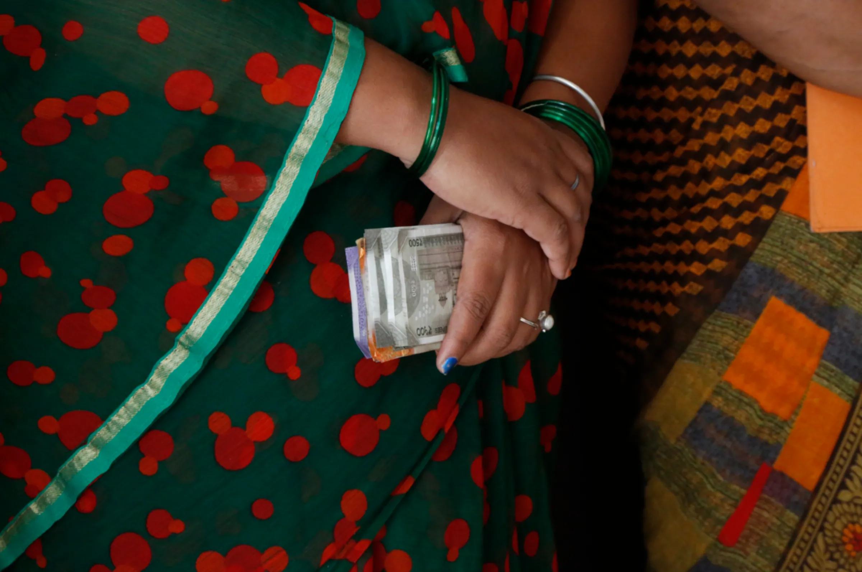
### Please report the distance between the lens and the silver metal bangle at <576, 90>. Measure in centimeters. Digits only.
50.8

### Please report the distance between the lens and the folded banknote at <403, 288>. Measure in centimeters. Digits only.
42.9

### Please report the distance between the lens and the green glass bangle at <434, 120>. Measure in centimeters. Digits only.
40.7

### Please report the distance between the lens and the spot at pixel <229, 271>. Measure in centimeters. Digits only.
40.8

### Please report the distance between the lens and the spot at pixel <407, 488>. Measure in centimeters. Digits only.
48.4

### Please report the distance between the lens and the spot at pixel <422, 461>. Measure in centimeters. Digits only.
48.8

